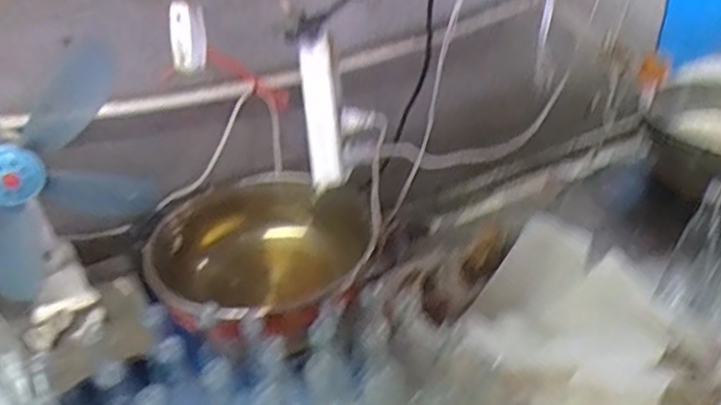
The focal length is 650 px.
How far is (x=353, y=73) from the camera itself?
3.645 feet

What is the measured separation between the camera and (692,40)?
1.597 metres

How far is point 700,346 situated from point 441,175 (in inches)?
24.72

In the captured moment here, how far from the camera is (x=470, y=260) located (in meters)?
1.069

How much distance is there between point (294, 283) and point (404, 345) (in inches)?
10.87

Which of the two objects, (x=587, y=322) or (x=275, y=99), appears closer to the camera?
(x=587, y=322)

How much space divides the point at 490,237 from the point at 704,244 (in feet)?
1.125

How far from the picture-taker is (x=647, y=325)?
89.3cm

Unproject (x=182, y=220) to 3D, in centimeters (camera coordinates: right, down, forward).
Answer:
(-29.7, 3.0, 107.9)

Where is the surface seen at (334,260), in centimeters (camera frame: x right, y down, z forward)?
(-4.3, 9.7, 107.7)

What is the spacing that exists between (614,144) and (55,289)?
1.320 meters

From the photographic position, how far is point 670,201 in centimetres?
141.1

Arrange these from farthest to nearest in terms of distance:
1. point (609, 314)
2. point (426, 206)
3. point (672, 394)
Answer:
point (426, 206), point (609, 314), point (672, 394)

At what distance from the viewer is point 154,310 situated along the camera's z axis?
80.8 centimetres

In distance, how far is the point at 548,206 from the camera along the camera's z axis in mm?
1403

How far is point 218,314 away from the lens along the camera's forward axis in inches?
32.44

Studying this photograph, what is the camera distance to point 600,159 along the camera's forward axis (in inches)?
64.85

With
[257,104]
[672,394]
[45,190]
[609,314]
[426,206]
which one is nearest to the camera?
[672,394]

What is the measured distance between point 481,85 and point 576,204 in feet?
1.197

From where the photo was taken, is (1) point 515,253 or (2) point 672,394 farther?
(1) point 515,253

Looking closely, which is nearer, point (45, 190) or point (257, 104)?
point (45, 190)

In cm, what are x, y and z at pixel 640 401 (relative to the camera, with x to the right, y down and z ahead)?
(33.8, 24.0, 77.9)

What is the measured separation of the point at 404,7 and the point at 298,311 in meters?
0.588
